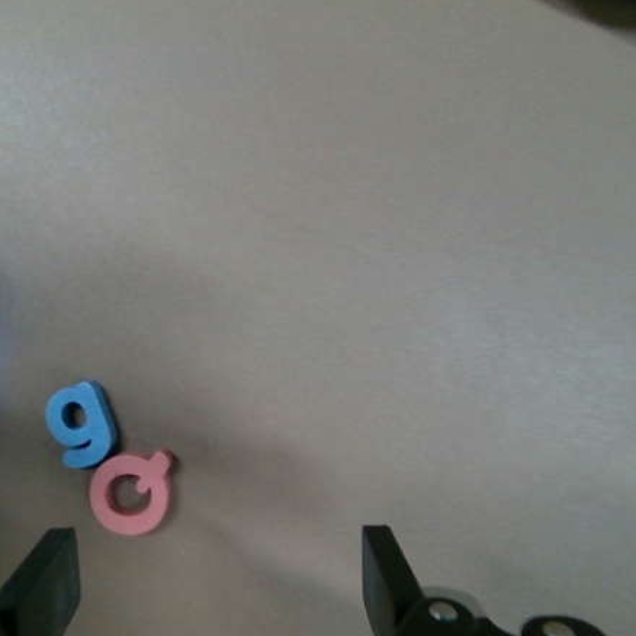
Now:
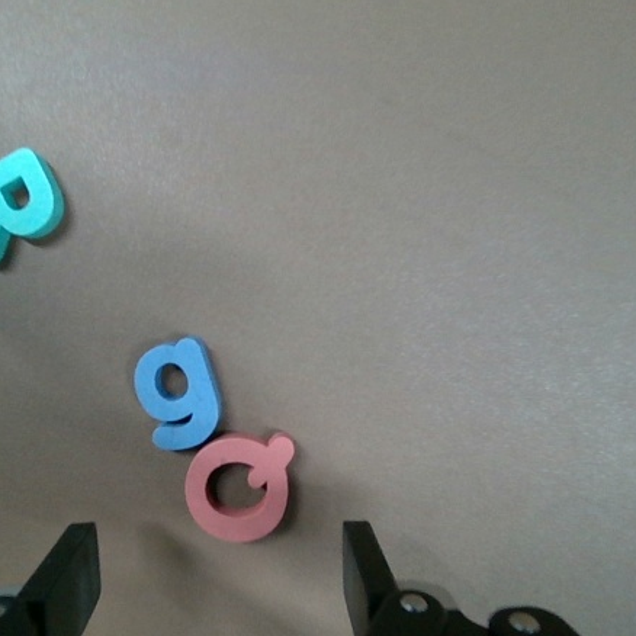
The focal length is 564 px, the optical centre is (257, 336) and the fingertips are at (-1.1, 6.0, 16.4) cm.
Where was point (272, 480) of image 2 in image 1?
[155, 485]
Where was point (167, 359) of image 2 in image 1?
[70, 399]
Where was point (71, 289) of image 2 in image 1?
out of view
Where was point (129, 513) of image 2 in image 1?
[51, 518]
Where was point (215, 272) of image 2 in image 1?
[105, 328]
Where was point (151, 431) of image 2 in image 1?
[62, 455]
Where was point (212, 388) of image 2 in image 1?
[105, 418]
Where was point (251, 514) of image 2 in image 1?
[142, 513]
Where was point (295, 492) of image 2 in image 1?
[175, 492]
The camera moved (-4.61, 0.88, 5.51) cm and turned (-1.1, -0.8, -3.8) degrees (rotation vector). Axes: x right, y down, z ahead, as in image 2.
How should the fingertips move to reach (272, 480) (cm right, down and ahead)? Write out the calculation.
Same point in image 1: (155, 485)
Lens distortion: small
Corrected for the turn = (155, 485) rotated by (1.1, 0.8, 3.8) degrees = (154, 466)
Disparity in x = 154 − 272 = -118 px
Pixels from centre = 154 − 257 = -103 px
Depth = (focal length × move right − pixels from centre × move ahead) ÷ disparity = (564 × (-4.61) − (-103) × 5.51) ÷ (-118) = (-2600.04 − (-567.53)) ÷ (-118) = -2032.51 ÷ (-118) = 17.2 cm
Right of the camera = (x − centre x) × depth ÷ focal length = (272 − 257) × 17.2 ÷ 564 = 0.5 cm
Down from the camera = (y − centre y) × depth ÷ focal length = (480 − 336) × 17.2 ÷ 564 = 4.4 cm
Offset = (right, down, depth) − fingertips = (0.5, 4.4, 17.2) − (-1.1, 6.0, 16.4) = (1.6, -1.6, 0.8) cm
Between the fingers? maybe
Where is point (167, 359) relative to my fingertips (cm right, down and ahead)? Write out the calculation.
Same point in image 1: (70, 399)
Lens distortion: small
Corrected for the turn = (70, 399) rotated by (1.1, 0.8, 3.8) degrees = (76, 376)
Disparity in x = 76 − 167 = -91 px
Pixels from centre = 76 − 257 = -181 px
Depth = (focal length × move right − pixels from centre × move ahead) ÷ disparity = (564 × (-4.61) − (-181) × 5.51) ÷ (-91) = (-2600.04 − (-997.31)) ÷ (-91) = -1602.73 ÷ (-91) = 17.6 cm
Right of the camera = (x − centre x) × depth ÷ focal length = (167 − 257) × 17.6 ÷ 564 = -2.8 cm
Down from the camera = (y − centre y) × depth ÷ focal length = (359 − 336) × 17.6 ÷ 564 = 0.7 cm
Offset = (right, down, depth) − fingertips = (-2.8, 0.7, 17.6) − (-1.1, 6.0, 16.4) = (-1.7, -5.3, 1.2) cm
Between the fingers? no
